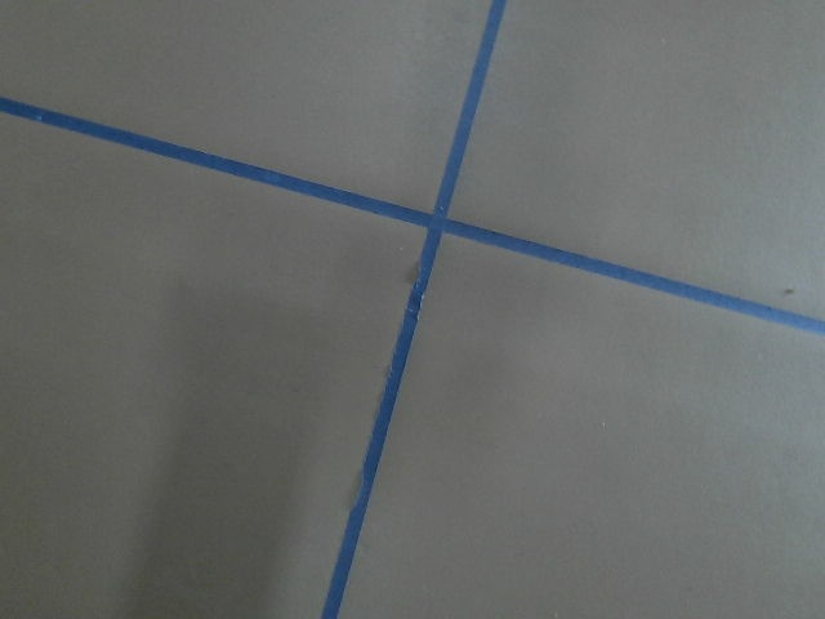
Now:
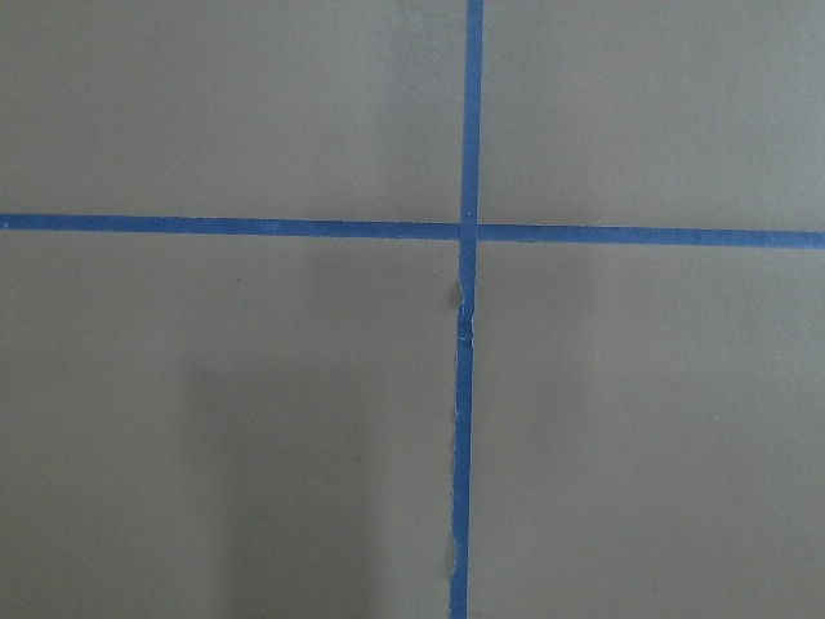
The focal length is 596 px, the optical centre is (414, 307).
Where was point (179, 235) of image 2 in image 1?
[191, 164]
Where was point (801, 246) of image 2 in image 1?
[703, 302]
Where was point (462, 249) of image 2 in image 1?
[428, 236]
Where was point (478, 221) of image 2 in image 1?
[448, 216]
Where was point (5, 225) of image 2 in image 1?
[39, 118]
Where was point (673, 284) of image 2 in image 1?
[594, 307]
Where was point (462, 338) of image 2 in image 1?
[410, 309]
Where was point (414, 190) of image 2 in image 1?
[400, 177]
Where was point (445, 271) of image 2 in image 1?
[410, 251]
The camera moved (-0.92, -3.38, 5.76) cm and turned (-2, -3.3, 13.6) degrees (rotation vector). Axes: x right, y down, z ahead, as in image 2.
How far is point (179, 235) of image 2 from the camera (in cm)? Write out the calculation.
Match in image 1: (191, 164)
Lens distortion: small
With the camera's turn undone = (191, 164) rotated by (2, 3.3, -13.6) degrees = (198, 197)
Parallax in y = 197 - 235 = -38 px
Pixels from centre = 197 - 307 = -110 px
Depth = (focal length * move down - pixels from centre * move ahead) / parallax = (596 * (-3.38) - (-110) * 5.76) / (-38) = (-2014.48 - (-633.6)) / (-38) = -1380.88 / (-38) = 36.3 cm
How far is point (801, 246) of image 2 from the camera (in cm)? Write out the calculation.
Match in image 1: (703, 302)
Lens distortion: small
With the camera's turn undone = (703, 302) rotated by (2, 3.3, -13.6) degrees = (735, 207)
Parallax in x = 735 - 801 = -66 px
Pixels from centre = 735 - 414 = 321 px
Depth = (focal length * move right - pixels from centre * move ahead) / parallax = (596 * (-0.92) - 321 * 5.76) / (-66) = (-548.32 - 1848.96) / (-66) = -2397.28 / (-66) = 36.3 cm
